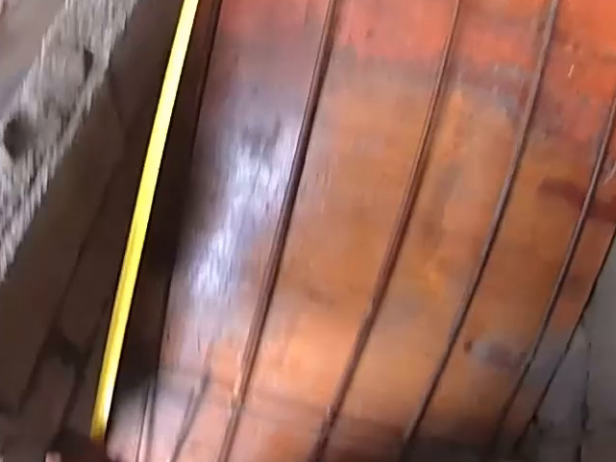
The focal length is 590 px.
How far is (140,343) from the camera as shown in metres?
1.178

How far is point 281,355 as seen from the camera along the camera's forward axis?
112.3 centimetres

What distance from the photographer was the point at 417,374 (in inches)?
43.61

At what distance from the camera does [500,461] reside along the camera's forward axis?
1.176 metres

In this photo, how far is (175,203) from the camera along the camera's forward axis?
42.21 inches

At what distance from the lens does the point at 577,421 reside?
38.21 inches

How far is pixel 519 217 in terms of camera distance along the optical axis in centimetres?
100.1

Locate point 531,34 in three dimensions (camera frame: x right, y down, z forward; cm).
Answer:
(38.3, -31.7, 90.2)

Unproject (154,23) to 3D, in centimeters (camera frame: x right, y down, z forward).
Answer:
(-20.6, -28.3, 75.3)

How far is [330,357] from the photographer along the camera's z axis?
1.107m

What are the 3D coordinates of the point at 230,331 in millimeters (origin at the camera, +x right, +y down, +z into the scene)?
(-146, 195, 1130)

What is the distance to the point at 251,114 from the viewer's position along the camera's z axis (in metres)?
1.014
